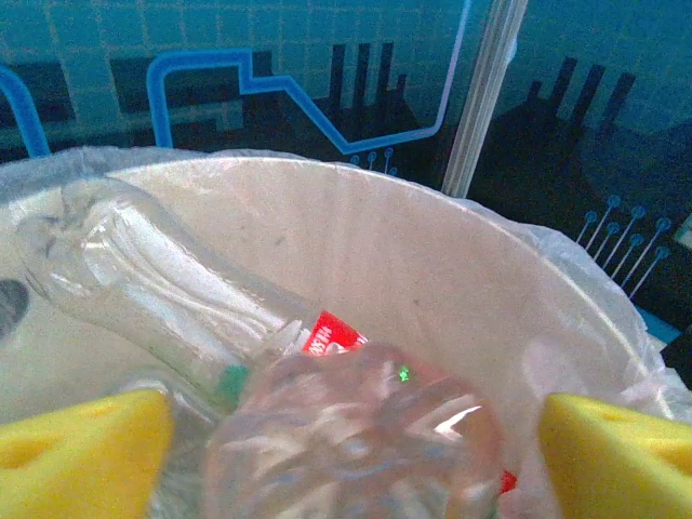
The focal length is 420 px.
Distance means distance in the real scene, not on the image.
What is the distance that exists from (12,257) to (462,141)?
29.25 inches

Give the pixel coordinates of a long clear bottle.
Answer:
(162, 292)

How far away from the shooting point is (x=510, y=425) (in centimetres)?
20.8

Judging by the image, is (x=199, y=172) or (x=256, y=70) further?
(x=256, y=70)

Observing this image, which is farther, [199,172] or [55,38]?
[55,38]

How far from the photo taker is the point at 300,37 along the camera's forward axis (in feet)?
1.63

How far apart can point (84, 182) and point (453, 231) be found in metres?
0.18

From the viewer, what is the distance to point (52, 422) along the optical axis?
0.241 feet

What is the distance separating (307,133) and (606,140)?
44.5 cm

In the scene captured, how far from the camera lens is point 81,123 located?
1.325 feet

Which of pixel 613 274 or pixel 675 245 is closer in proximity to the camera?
pixel 675 245

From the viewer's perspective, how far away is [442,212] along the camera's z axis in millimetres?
219

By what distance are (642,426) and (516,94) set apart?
746 mm

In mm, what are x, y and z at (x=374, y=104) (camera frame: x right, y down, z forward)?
(43, -230, 625)

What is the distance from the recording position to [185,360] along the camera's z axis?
0.17m

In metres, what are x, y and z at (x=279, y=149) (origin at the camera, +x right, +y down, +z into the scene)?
(-0.089, -0.146, 0.563)

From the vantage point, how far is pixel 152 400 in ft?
0.29

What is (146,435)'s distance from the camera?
0.09 metres

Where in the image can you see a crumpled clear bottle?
(346, 443)
